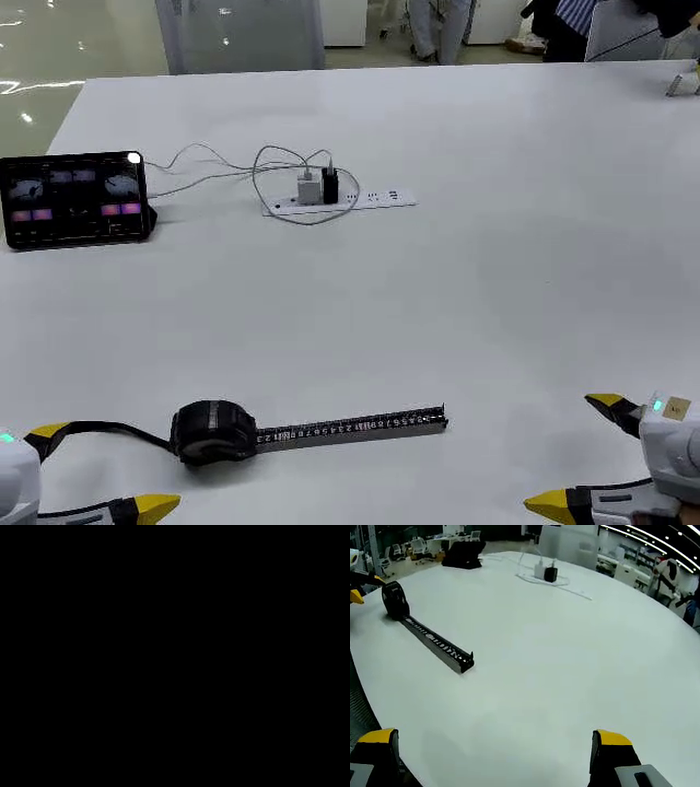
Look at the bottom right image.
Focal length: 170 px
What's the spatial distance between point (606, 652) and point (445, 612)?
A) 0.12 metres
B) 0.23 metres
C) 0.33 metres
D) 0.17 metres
C)

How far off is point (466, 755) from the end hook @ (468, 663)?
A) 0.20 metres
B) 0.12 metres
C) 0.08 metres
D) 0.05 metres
B)

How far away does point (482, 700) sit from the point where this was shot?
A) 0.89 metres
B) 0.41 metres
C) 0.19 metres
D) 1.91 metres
C)

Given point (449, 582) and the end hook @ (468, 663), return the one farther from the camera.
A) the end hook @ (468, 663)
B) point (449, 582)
B)

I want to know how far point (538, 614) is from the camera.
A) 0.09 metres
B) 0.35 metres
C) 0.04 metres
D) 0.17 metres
B)

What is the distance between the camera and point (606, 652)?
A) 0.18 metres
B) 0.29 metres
B)

